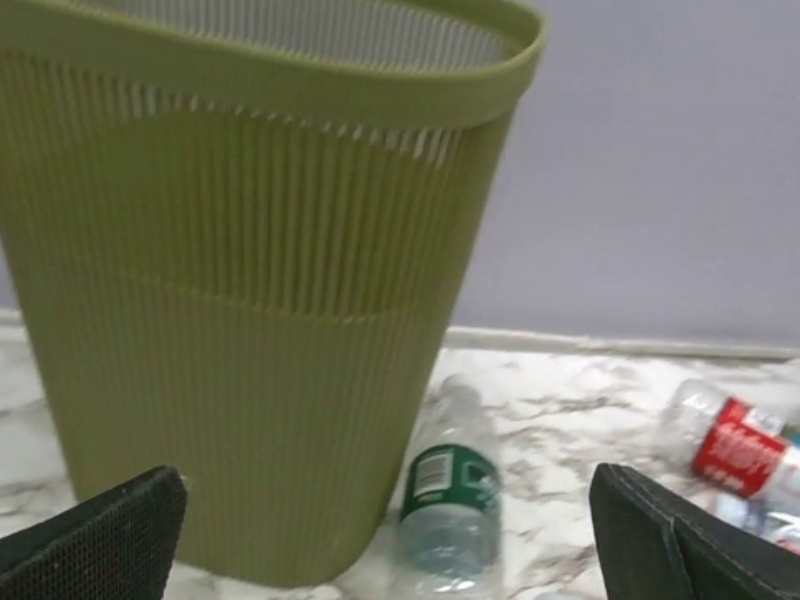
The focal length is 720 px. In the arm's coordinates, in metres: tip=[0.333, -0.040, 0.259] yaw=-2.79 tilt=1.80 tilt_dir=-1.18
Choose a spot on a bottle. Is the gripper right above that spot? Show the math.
Bottle: at (445, 592)
Going straight down, the gripper lands: below the picture
Gap right in the picture: about 0.055 m
Gap up in the picture: about 0.133 m
Picture right, in the arm's axes = (cos(yaw), sin(yaw)) = (cos(-2.79), sin(-2.79)) = (-0.939, -0.344)
Picture up, in the arm's axes = (-sin(yaw), cos(yaw)) = (0.344, -0.939)
Move = gap right * picture right + gap up * picture up = 0.055 * (-0.939, -0.344) + 0.133 * (0.344, -0.939) = (-0.006, -0.144) m
Goal = tip + move = (0.333, -0.040) + (-0.006, -0.144) = (0.327, -0.184) m
Length of the move = sqrt((-0.006)^2 + (-0.144)^2) = 0.144 m
Lined up (within 0.02 m)? 0.144 >= 0.02, so no
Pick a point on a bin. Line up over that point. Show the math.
Bin: at (240, 134)
Going straight down, the gripper lands: below the picture
Gap right in the picture: about -0.056 m
Gap up in the picture: about 0.139 m
Picture right, in the arm's axes = (cos(yaw), sin(yaw)) = (cos(-2.79), sin(-2.79)) = (-0.939, -0.344)
Picture up, in the arm's axes = (-sin(yaw), cos(yaw)) = (0.344, -0.939)
Move = gap right * picture right + gap up * picture up = -0.056 * (-0.939, -0.344) + 0.139 * (0.344, -0.939) = (0.100, -0.111) m
Goal = tip + move = (0.333, -0.040) + (0.100, -0.111) = (0.433, -0.151) m
Length of the move = sqrt(0.100^2 + (-0.111)^2) = 0.149 m
Lined up before moving (within 0.02 m)? 0.149 >= 0.02, so no
